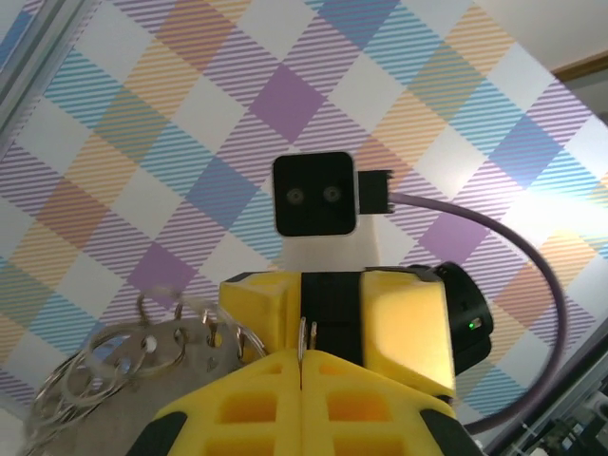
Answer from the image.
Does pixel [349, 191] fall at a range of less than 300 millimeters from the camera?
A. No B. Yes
B. Yes
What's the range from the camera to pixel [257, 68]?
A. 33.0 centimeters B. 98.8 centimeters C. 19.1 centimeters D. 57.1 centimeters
D. 57.1 centimeters
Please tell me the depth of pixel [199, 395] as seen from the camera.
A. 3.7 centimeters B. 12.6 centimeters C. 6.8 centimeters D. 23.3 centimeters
C. 6.8 centimeters
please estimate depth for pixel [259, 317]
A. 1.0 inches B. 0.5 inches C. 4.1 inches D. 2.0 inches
C. 4.1 inches
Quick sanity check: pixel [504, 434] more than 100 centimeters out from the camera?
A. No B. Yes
A. No
